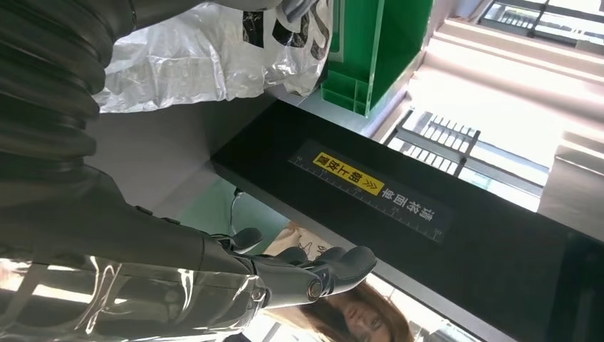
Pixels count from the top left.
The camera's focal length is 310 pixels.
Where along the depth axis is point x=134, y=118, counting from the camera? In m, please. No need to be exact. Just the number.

0.26

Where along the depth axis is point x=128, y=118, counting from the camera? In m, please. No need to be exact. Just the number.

0.25

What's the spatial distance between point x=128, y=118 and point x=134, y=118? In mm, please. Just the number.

5

